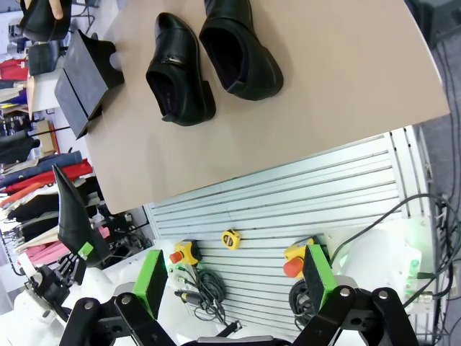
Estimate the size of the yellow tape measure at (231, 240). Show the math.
Actual span ~ 6.2 cm
Endpoints: (231, 229), (231, 249)
Span in pixels = 249 - 229 = 20 px
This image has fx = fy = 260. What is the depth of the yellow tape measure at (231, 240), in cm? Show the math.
Distance = focal length * actual span / span in pixels = 260 * 6.2 / 20 = 80.6 cm
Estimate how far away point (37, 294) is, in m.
0.409
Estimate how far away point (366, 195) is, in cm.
47.9
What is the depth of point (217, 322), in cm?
100.5
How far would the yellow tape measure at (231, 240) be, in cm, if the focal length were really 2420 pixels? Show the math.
Distance = focal length * actual span / span in pixels = 2420 * 6.2 / 20 = 750.2 cm
